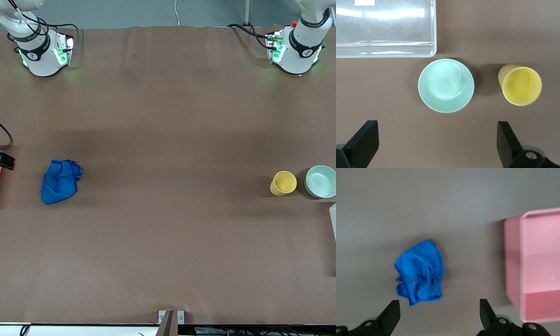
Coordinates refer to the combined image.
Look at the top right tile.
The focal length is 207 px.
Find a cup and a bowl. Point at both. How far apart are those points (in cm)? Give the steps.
Cup: pixel (520, 84), depth ≈ 45.6 cm
Bowl: pixel (445, 85), depth ≈ 48.0 cm
Offset in the image plane ≈ 16.6 cm
Depth offset = 48.0 - 45.6 = 2.4 cm
Total distance = sqrt(offset in the image plane^2 + depth offset^2) = sqrt(16.6^2 + 2.4^2) = 16.8 cm
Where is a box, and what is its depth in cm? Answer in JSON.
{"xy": [364, 31], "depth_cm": 46.1}
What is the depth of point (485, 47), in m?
0.466
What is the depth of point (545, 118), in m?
0.491
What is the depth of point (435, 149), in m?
0.504
